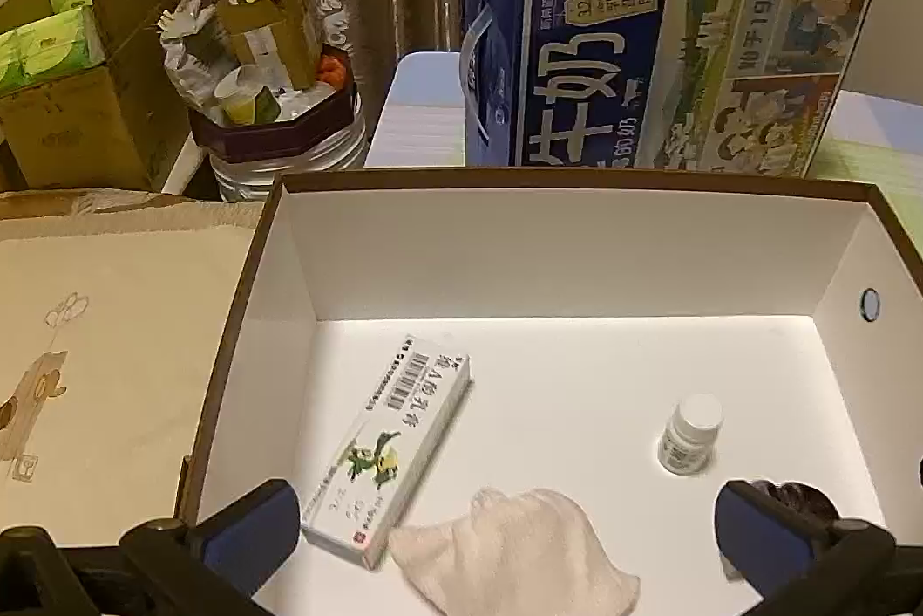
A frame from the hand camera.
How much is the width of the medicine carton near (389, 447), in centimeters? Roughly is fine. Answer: 4 cm
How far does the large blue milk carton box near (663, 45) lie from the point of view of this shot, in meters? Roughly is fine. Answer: 0.36 m
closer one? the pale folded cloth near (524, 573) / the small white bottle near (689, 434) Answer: the pale folded cloth
